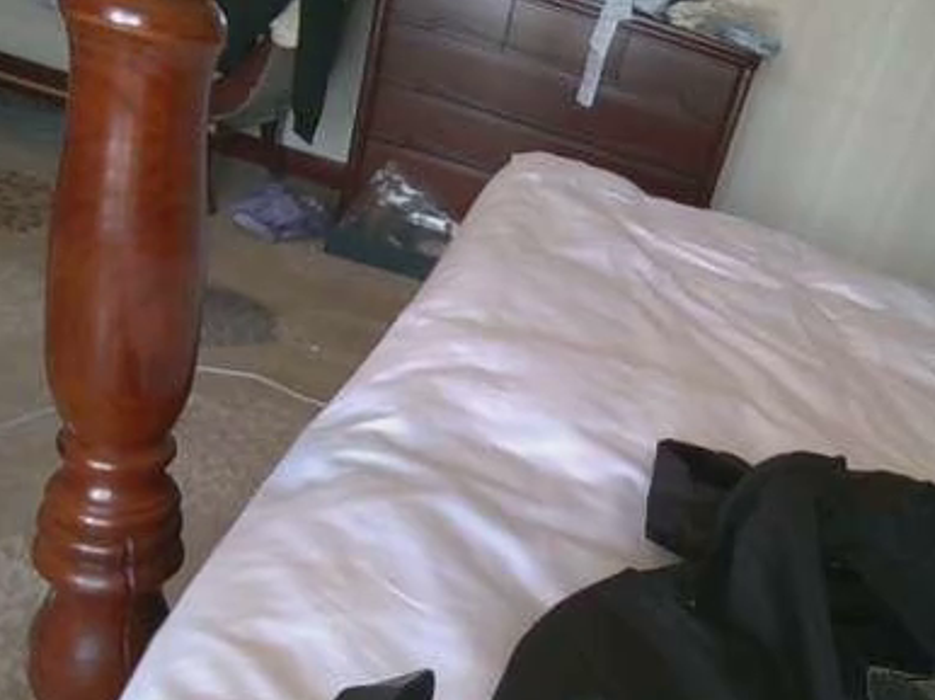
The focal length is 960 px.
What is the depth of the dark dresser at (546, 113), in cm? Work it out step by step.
Physical size ≈ 113.7 cm
Edges: (369, 56), (721, 171)
Size in the image = √((721 − 369)² + (171 − 56)²) = 370 px
Depth = focal length × physical size / size in the image = 960 × 113.7 / 370 = 295.0 cm
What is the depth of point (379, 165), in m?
3.035
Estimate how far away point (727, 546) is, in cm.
49.6
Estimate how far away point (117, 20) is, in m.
0.531
